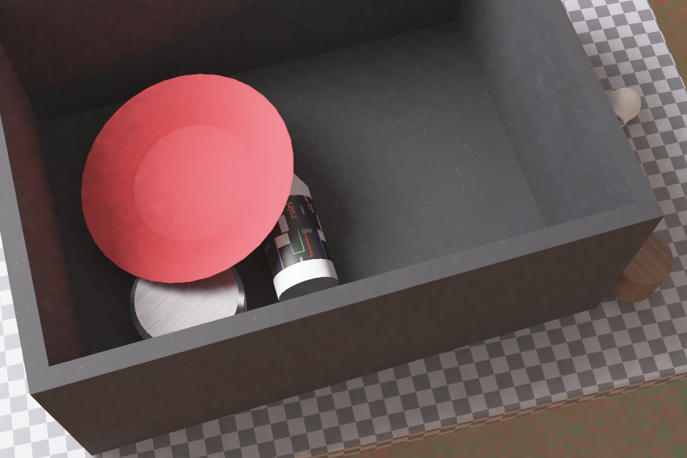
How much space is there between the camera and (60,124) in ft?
2.749

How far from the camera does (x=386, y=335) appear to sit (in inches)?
26.82

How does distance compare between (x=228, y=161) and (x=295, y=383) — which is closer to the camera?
(x=295, y=383)

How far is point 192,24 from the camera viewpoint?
30.82 inches

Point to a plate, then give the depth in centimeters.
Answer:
[187,178], 77.3 centimeters

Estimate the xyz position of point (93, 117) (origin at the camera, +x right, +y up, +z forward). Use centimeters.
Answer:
(-21.1, 9.4, 84.2)

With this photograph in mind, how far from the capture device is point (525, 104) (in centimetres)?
77.9

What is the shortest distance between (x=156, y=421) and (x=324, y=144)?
27.3cm

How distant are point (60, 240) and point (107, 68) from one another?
144 mm

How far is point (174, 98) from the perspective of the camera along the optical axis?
0.787 m

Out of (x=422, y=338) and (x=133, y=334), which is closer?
(x=422, y=338)

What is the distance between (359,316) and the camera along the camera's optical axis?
626 millimetres

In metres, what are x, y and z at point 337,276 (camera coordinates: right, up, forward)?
(-0.005, -0.038, 0.786)

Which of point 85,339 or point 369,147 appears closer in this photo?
point 85,339

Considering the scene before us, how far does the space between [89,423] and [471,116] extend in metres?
0.405

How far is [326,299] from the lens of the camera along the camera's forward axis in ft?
1.971

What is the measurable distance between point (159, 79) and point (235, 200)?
148 mm

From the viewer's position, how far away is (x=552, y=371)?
0.761 m
